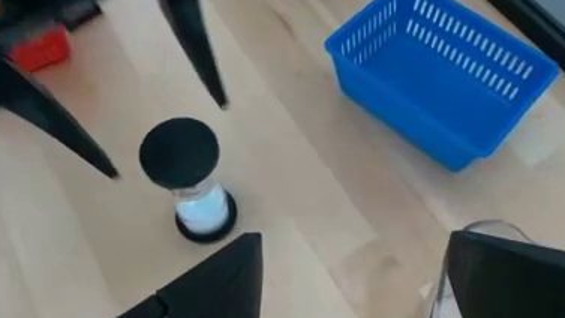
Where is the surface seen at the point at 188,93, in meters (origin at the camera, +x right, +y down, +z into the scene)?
(-0.081, -0.057, 0.435)

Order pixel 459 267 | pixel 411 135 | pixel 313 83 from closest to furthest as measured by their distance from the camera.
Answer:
pixel 459 267 < pixel 411 135 < pixel 313 83

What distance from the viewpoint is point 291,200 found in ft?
1.252

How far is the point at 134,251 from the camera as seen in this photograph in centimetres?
36.6

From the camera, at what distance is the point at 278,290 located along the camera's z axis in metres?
0.347

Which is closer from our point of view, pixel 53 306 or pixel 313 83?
pixel 53 306

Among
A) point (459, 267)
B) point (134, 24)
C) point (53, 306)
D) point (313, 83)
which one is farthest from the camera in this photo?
point (134, 24)

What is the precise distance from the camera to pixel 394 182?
38.5 cm

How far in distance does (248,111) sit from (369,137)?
10.6 centimetres

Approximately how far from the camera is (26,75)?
233 millimetres

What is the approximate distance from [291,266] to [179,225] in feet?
0.295

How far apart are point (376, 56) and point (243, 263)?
1.251 ft

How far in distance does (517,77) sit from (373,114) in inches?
4.85

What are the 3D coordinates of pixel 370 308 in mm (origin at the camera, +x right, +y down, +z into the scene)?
(63, 105, 338)

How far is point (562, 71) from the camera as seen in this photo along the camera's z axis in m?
0.433

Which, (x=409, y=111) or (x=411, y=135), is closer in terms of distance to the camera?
(x=409, y=111)

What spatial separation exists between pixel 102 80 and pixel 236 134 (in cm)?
13.4

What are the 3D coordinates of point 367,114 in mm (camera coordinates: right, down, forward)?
(74, -38, 417)

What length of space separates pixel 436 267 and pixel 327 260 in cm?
8.1

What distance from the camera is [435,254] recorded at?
355 mm

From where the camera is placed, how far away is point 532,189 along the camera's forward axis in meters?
0.378

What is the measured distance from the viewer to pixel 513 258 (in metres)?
0.079

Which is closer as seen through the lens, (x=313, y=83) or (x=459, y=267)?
(x=459, y=267)
